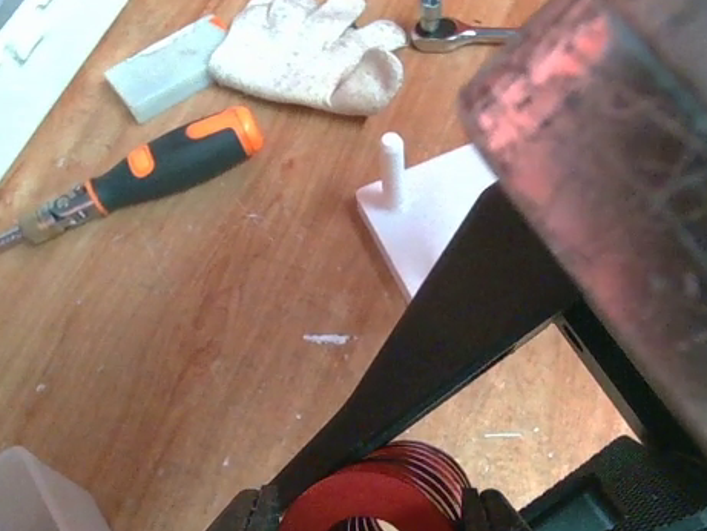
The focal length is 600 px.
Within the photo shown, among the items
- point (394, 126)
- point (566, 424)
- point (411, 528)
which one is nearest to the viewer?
point (411, 528)

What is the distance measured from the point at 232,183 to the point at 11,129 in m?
0.16

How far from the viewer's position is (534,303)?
0.279 ft

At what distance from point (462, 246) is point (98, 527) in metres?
0.29

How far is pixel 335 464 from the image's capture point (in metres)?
0.10

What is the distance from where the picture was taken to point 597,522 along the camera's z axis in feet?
0.39

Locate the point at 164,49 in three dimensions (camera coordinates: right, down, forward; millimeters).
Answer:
(-142, -162, 465)

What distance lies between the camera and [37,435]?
34.4 centimetres

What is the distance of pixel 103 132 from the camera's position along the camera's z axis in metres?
0.46

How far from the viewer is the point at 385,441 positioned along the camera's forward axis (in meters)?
0.10

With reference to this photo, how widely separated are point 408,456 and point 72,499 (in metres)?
0.25

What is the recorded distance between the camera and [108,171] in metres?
0.44

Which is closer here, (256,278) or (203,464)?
(203,464)

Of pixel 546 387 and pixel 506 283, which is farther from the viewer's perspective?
pixel 546 387

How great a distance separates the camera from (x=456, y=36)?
1.500ft

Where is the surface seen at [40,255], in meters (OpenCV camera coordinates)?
(-0.211, -0.006, 0.406)

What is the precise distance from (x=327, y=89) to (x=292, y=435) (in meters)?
0.24

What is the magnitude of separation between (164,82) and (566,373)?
13.60 inches

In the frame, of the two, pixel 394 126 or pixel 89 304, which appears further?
pixel 394 126

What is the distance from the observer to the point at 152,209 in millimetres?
417

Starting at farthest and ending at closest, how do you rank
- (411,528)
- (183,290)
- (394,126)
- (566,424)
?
(394,126)
(183,290)
(566,424)
(411,528)

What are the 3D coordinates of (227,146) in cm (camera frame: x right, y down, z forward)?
(-8.3, -7.7, 40.1)
